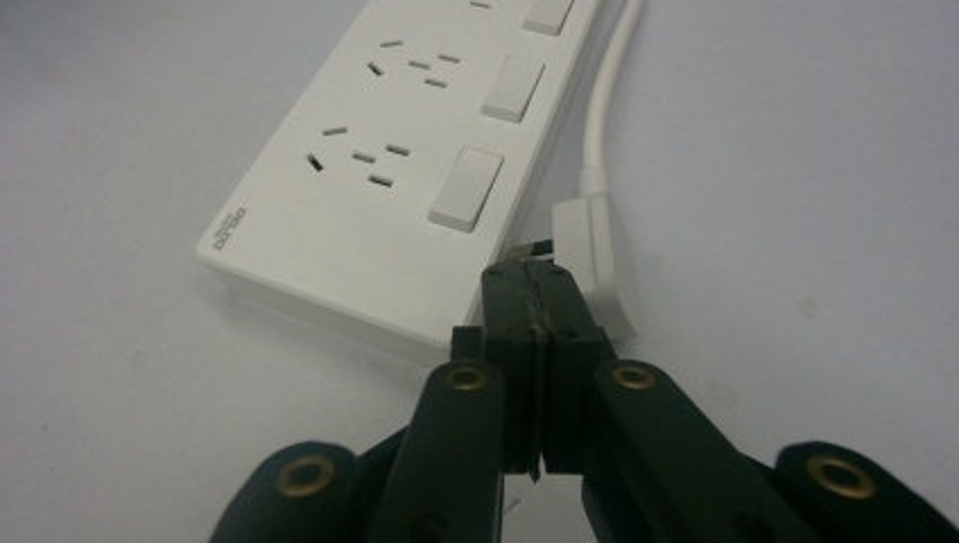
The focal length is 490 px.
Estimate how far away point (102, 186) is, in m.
0.188
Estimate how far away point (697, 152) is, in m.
0.183
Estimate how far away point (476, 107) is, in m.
0.164
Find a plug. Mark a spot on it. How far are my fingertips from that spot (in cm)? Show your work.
Where the fingertips would meet: pixel (517, 299), depth ≈ 11.2 cm
Plug: pixel (591, 250), depth ≈ 12.8 cm
Forward = object depth − fingertip depth = 12.8 − 11.2 = 1.6 cm
Right of the fingertips ≈ 2.0 cm
Down from the fingertips ≈ -1.2 cm
Straight-line distance = √(forward² + right² + down²) = √(1.6² + 2.0² + (-1.2)²) = 2.8 cm
